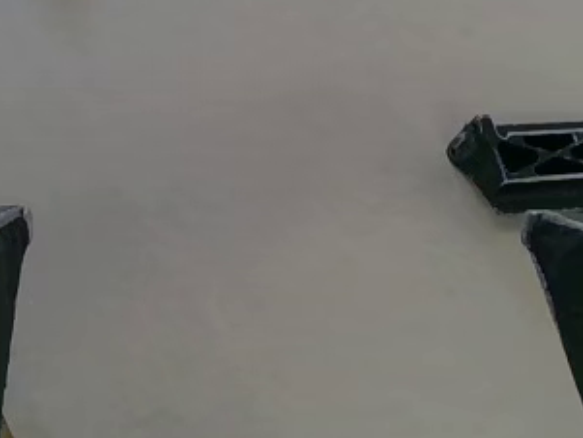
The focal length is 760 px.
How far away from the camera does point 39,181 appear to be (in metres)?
0.19

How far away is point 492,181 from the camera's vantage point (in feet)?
0.68

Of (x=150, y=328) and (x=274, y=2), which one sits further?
(x=274, y=2)

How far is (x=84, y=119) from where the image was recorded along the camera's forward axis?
20.2cm

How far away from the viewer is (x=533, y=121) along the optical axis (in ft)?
0.75

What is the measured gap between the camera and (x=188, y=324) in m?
0.18

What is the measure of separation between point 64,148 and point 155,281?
0.04 m

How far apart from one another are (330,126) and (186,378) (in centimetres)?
8.3

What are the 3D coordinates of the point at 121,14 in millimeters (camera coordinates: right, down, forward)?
(-51, -62, 224)

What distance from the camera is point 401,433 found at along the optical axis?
0.17 metres

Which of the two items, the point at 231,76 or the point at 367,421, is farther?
the point at 231,76

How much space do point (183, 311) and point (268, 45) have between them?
0.296ft

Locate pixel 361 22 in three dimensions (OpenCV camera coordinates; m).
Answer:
(0.023, -0.063, 0.241)

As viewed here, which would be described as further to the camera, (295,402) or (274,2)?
(274,2)

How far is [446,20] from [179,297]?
5.16 inches

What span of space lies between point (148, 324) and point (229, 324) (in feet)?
0.06

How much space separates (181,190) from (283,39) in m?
0.06

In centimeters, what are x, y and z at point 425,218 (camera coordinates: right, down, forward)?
(3.5, -0.1, 20.5)

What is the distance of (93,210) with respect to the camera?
188mm

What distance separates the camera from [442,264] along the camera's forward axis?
198 millimetres

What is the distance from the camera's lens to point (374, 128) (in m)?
0.22
